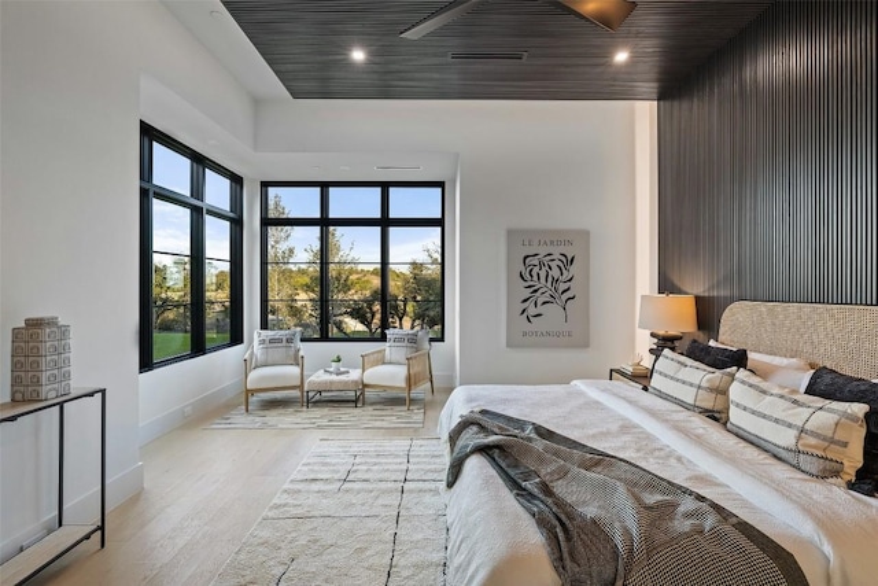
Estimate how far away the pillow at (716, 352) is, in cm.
299.8
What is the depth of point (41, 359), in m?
2.248
